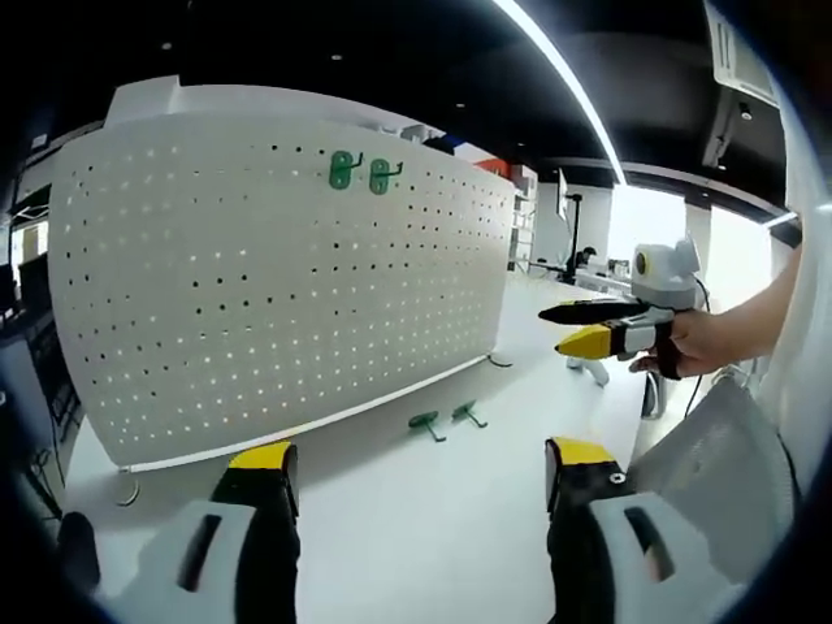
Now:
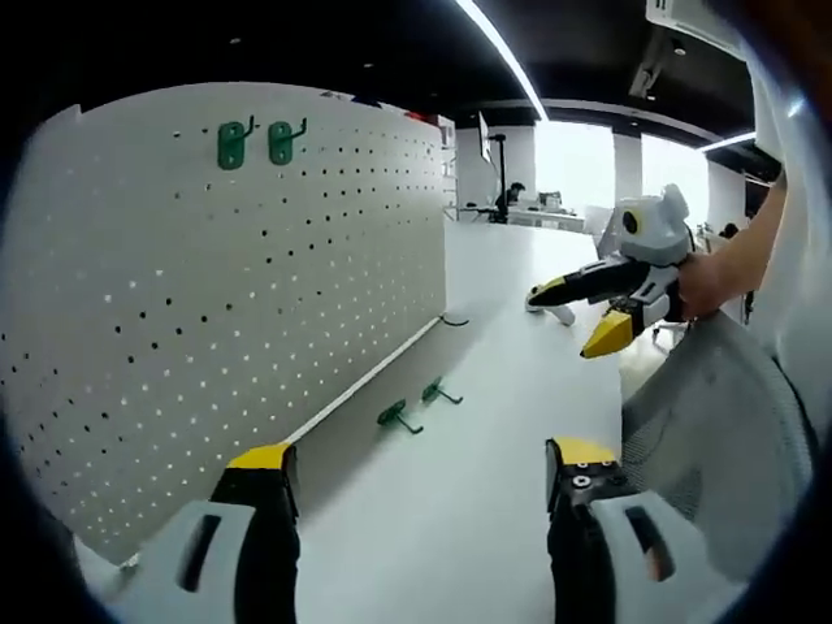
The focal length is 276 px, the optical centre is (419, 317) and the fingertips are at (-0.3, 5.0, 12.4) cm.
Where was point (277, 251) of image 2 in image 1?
[359, 263]
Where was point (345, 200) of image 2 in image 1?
[424, 234]
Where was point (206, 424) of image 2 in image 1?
[243, 383]
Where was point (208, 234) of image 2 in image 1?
[302, 236]
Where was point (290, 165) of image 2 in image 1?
[384, 196]
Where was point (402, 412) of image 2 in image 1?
[432, 422]
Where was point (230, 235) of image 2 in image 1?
[324, 241]
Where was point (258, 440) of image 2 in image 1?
[284, 414]
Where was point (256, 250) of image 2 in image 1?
[342, 257]
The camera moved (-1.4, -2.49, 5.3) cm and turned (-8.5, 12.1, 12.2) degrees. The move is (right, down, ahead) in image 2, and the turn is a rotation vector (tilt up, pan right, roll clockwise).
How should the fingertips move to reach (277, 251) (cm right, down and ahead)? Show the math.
Match in image 1: (359, 263)
Lens distortion: too large to triangulate
Estimated depth ≈ 22.9 cm
Right of the camera ≈ -13.3 cm
Down from the camera ≈ -6.2 cm
Offset = (right, down, depth) − fingertips = (-13.3, -6.2, 22.9) − (-0.3, 5.0, 12.4) = (-13.0, -11.2, 10.5) cm
Is that point where the fingertips would close? no
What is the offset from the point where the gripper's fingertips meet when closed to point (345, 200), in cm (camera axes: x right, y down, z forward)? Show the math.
Match in image 1: (424, 234)
Lens distortion: small
Without the rotation = (424, 234) rotated by (8.5, -12.1, -12.2) degrees = (340, 192)
Shift in y = 192 − 200 = -8 px, too small to triangulate
Estimated depth ≈ 28.4 cm
Right of the camera ≈ -8.4 cm
Down from the camera ≈ -13.2 cm
Offset = (right, down, depth) − fingertips = (-8.4, -13.2, 28.4) − (-0.3, 5.0, 12.4) = (-8.1, -18.2, 16.0) cm
Is that point where the fingertips would close? no
